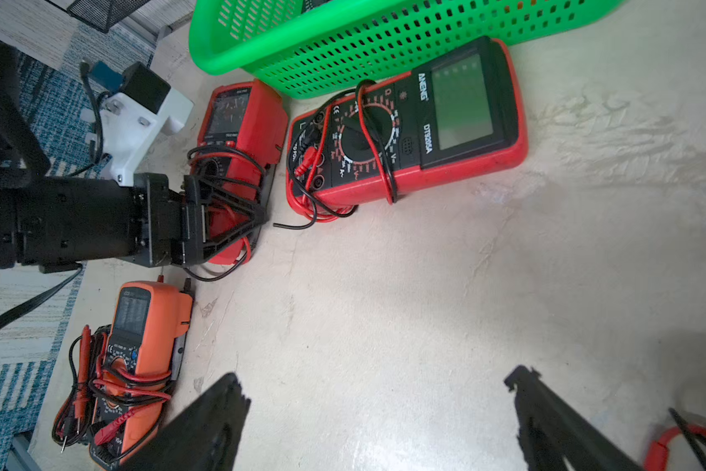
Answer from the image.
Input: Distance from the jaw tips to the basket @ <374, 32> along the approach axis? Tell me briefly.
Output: Roughly 0.173 m ahead of the tips.
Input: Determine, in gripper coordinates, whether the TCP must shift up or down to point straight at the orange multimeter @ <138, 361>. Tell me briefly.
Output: Shift down.
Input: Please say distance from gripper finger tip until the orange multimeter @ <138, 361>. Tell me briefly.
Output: approx 0.306 m
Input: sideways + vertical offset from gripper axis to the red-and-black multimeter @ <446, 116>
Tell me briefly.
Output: You'd move 0.046 m right and 0.068 m up.
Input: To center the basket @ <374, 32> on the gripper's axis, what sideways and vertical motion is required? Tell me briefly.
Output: Shift 0.003 m left and 0.116 m up.
